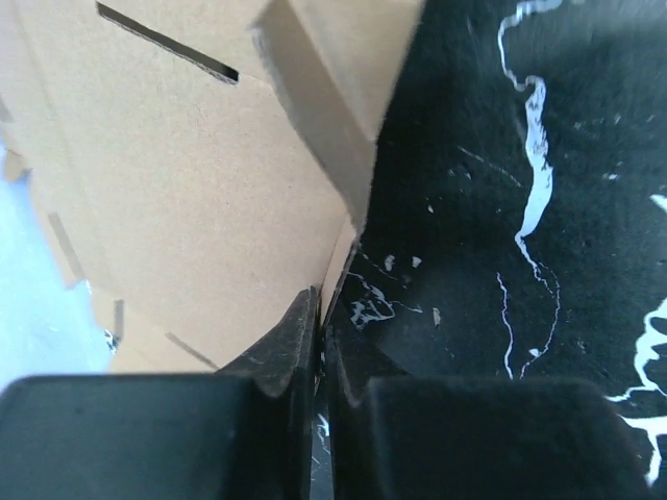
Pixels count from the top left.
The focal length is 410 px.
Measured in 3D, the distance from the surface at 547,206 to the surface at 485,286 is 3.6 cm.
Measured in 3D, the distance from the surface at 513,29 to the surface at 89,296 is 33.9 cm.
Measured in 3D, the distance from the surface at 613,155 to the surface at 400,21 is 7.7 cm.
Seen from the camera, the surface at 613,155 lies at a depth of 11.4 cm.
